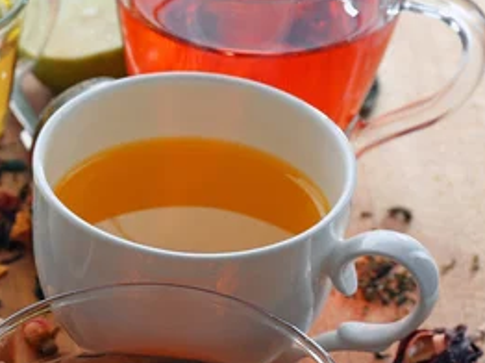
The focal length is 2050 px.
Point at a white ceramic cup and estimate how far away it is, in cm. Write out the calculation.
Location: (223, 273)
Edges: (37, 139), (437, 284)
Size in the image = √((437 − 37)² + (284 − 139)²) = 425 px
Physical size ≈ 11.6 cm
Depth = focal length × physical size / size in the image = 2050 × 11.6 / 425 = 56.0 cm
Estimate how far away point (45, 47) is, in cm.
67.5
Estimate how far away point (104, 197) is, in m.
0.572
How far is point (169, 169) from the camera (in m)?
0.579
